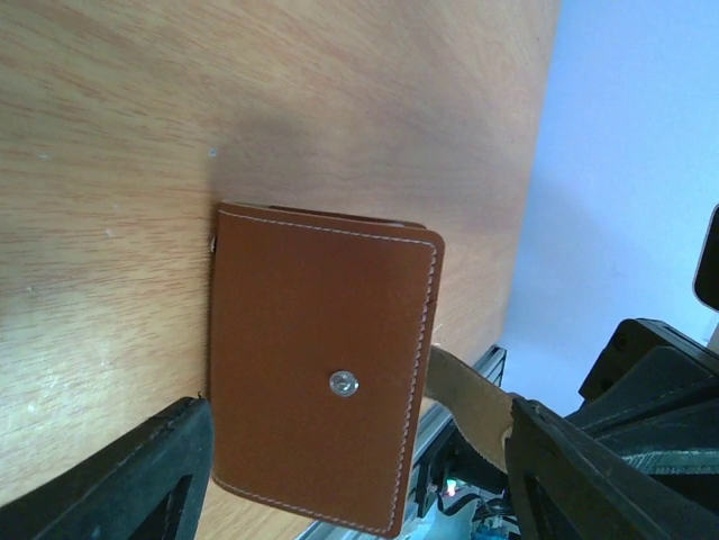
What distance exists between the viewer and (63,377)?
0.117 metres

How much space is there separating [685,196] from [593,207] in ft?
0.391

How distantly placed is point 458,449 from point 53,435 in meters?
0.451

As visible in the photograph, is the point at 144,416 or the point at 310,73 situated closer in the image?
the point at 144,416

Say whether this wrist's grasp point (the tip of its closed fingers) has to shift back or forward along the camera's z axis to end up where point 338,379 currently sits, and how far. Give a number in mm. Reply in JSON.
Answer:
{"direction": "forward", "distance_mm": 45}

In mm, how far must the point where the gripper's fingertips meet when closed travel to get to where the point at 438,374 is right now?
59

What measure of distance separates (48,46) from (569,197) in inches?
28.88

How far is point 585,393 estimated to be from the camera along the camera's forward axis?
20.1 cm

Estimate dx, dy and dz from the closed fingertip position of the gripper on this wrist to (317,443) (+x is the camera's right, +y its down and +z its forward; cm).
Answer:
(-1.4, 2.5, 5.1)

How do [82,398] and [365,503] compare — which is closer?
[82,398]

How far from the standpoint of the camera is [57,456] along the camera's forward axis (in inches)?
4.71

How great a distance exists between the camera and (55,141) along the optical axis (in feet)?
0.345

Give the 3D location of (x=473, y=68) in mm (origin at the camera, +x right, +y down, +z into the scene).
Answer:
(98, -165, 363)

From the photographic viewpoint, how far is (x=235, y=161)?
0.513 feet

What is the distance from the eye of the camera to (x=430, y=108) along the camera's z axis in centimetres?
30.0

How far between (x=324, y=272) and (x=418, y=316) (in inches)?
1.24

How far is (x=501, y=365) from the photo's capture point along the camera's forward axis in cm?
76.0

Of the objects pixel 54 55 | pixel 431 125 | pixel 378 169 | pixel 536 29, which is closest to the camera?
pixel 54 55

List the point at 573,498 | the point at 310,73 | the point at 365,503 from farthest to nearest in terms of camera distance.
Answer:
1. the point at 310,73
2. the point at 365,503
3. the point at 573,498

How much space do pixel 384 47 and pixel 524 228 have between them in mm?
569

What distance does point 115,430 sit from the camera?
0.439 ft

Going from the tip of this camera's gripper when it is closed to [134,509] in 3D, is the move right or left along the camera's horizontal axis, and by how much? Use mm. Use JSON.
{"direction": "left", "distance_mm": 36}

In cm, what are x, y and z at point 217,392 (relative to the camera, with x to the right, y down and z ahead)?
(-4.9, 4.5, 15.6)

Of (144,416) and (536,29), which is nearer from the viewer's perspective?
(144,416)

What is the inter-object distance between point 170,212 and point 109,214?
0.064ft

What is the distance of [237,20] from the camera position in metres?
0.146

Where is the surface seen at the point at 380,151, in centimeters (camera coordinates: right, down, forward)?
(1.4, -6.5, 24.8)
